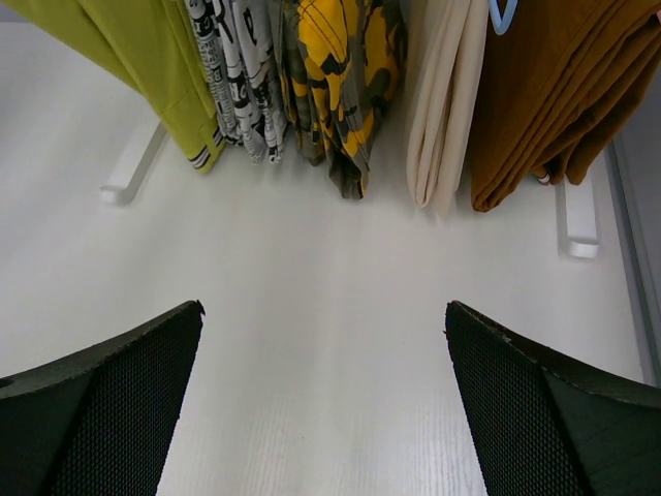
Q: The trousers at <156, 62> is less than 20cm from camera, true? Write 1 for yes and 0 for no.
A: 0
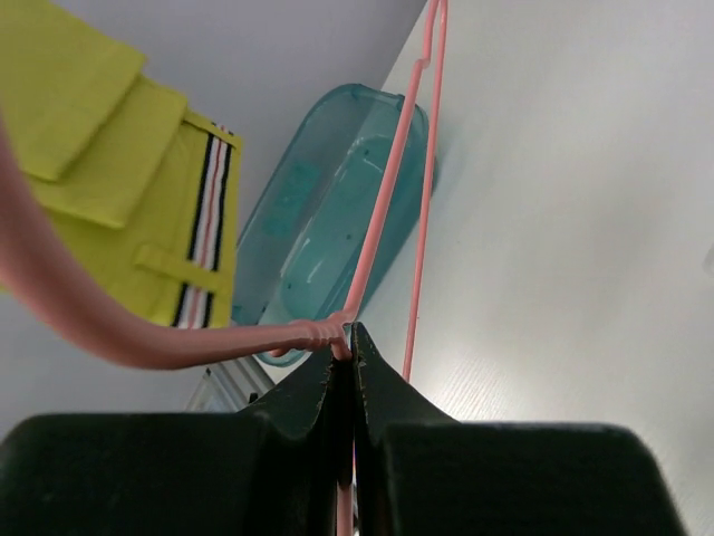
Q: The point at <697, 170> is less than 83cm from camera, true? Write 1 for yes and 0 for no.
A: 1
